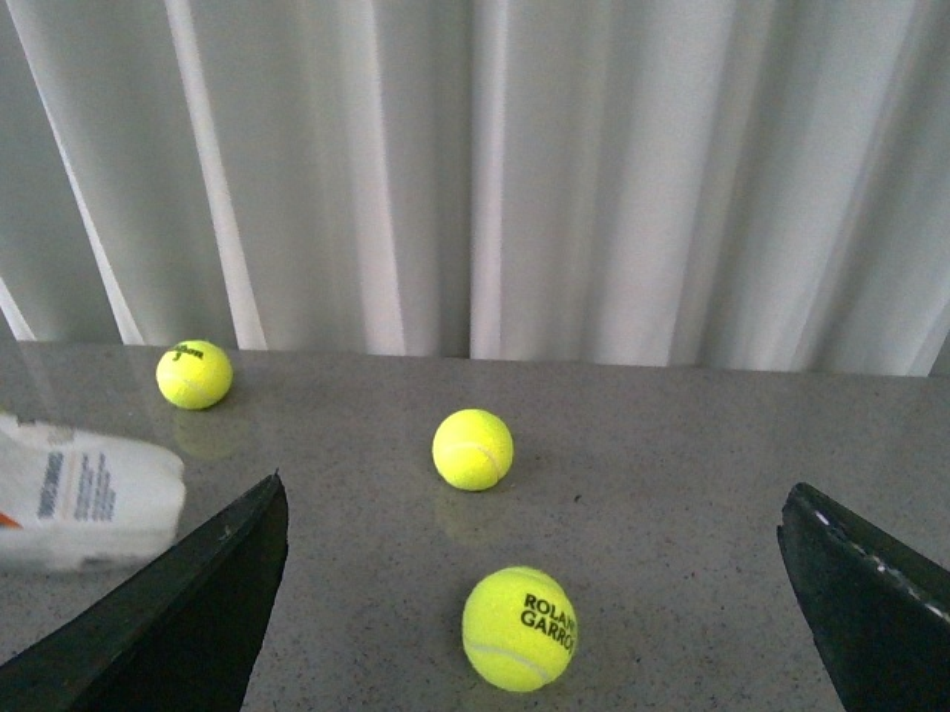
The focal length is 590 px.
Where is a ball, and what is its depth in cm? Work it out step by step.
Location: (520, 622)
Edges: (466, 655), (569, 604)
Size in the image = sqrt((569 - 466)^2 + (655 - 604)^2) = 115 px
True size ≈ 6.4 cm
Distance = focal length * true size / size in the image = 590 * 6.4 / 115 = 32.8 cm
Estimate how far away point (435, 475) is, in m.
0.518
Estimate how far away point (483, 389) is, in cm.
64.2
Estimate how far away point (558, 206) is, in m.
0.623
